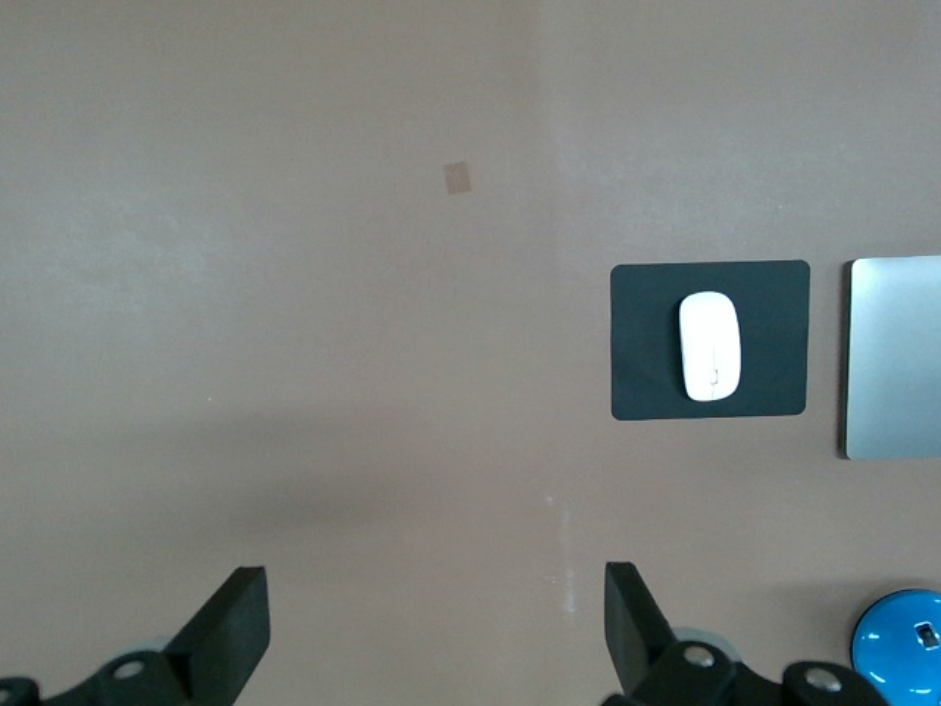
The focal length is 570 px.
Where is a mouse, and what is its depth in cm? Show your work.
Position in the image: (710, 341)
Opposite edges: (706, 291), (715, 401)
Size in the image = sqrt((715 - 706)^2 + (401 - 291)^2) = 110 px
Real size ≈ 11.2 cm
Distance = focal length * real size / size in the image = 570 * 11.2 / 110 = 58.0 cm
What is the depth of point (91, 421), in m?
0.603
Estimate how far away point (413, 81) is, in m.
0.564
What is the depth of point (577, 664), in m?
0.632
